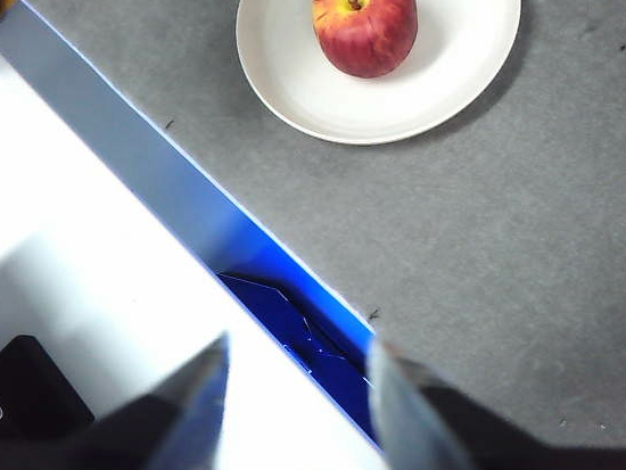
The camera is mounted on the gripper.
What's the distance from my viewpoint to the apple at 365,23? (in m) The camera is separated from the apple at 365,23 by 0.323 meters.
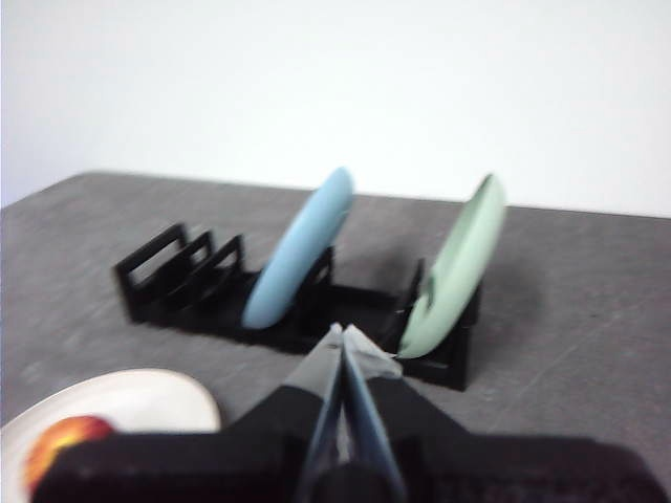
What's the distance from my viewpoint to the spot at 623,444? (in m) The camera is separated from the spot at 623,444 by 0.392 meters.
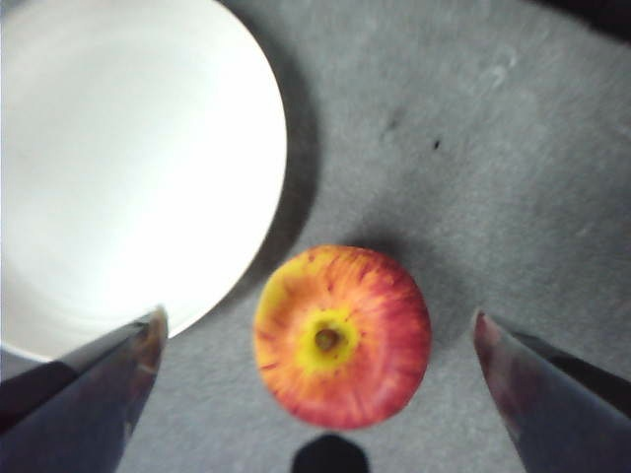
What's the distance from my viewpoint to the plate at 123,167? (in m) The camera is separated from the plate at 123,167 by 0.248 meters.
